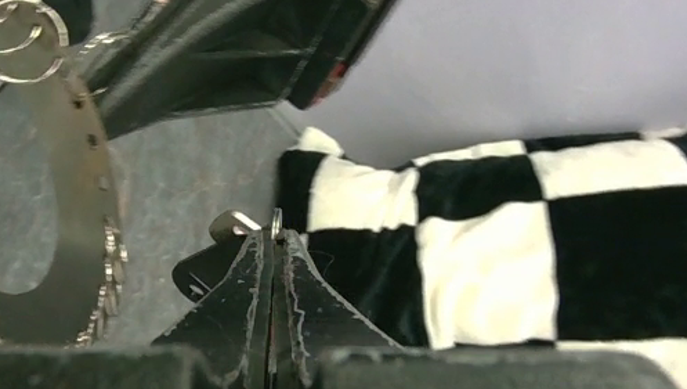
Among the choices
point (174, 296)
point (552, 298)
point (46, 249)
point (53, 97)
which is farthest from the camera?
point (552, 298)

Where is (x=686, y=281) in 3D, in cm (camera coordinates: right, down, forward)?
(33.9, 8.6, 63.5)

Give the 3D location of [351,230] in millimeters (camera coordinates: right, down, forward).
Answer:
(7, 39, 668)

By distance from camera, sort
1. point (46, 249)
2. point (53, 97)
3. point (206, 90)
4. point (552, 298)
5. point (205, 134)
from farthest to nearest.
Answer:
point (205, 134)
point (552, 298)
point (46, 249)
point (206, 90)
point (53, 97)

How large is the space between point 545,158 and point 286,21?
60.3cm

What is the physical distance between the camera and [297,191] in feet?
2.36

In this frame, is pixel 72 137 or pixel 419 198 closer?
pixel 72 137

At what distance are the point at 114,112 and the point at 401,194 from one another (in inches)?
22.58

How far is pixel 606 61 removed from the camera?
28.72 inches

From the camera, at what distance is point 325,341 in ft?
0.27

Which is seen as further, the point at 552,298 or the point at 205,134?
the point at 205,134

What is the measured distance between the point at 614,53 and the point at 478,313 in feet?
1.12

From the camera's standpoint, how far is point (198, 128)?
0.68 m

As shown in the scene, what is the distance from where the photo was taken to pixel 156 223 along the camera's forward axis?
1.979 ft

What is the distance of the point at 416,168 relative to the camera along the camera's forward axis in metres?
0.77

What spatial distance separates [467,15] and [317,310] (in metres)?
0.68

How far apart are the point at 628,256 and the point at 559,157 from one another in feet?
0.47

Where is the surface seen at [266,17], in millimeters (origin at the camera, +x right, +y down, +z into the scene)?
(-25, -58, 192)

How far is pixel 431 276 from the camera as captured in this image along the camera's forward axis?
2.144 feet

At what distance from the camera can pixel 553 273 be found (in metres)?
0.65

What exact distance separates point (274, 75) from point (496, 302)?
0.50 metres

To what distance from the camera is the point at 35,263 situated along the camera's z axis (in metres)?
0.49
